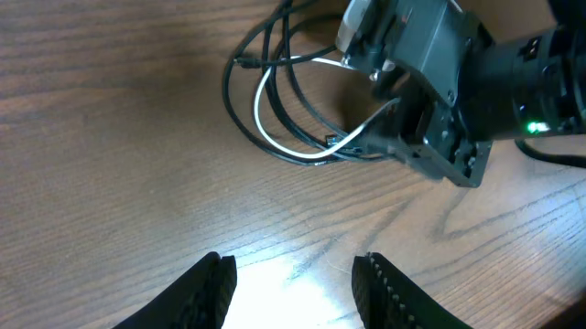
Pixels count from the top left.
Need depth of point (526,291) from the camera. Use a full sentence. The distance from the camera to point (526,291) is 32.3 cm.
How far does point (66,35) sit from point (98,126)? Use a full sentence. Point (98,126) and point (66,35) are 7.6 cm apart.
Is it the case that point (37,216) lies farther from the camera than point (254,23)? No
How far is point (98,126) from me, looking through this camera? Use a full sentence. Looking through the camera, point (98,126) is about 23.3 cm away.
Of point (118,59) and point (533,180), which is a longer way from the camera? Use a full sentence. Given point (118,59) and point (533,180), the farther one from the lens is point (533,180).
